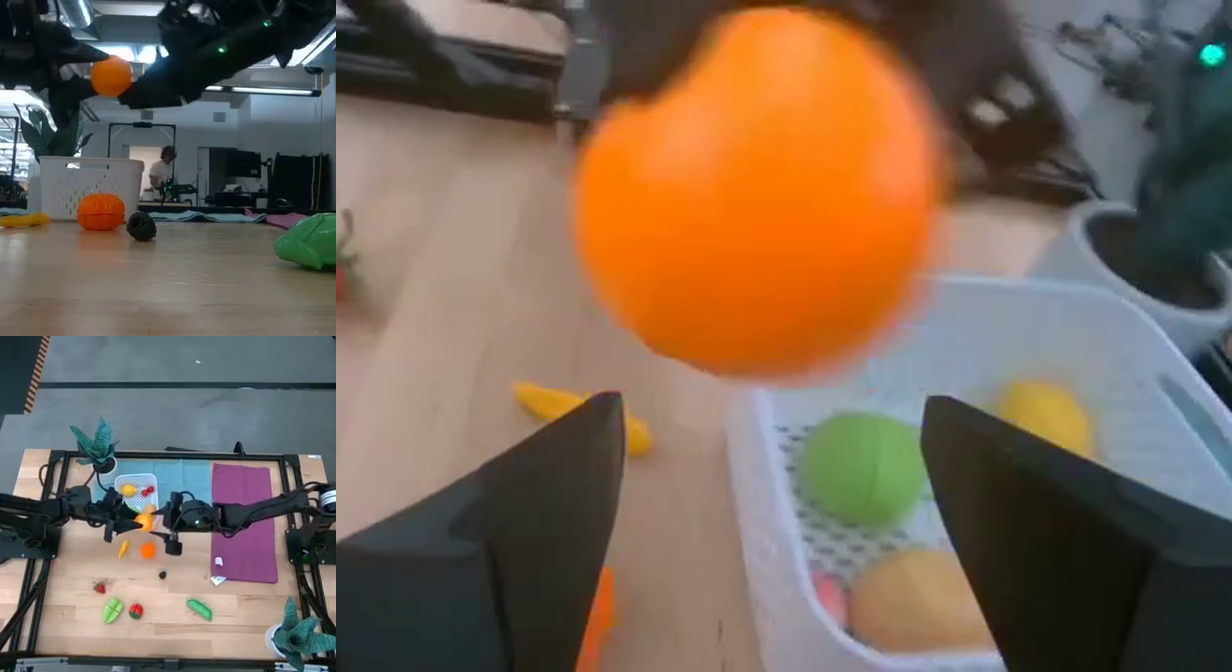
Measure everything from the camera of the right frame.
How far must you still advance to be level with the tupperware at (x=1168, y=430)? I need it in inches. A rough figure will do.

5 inches

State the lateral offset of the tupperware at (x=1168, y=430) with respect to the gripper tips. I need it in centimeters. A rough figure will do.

right: 19 centimeters

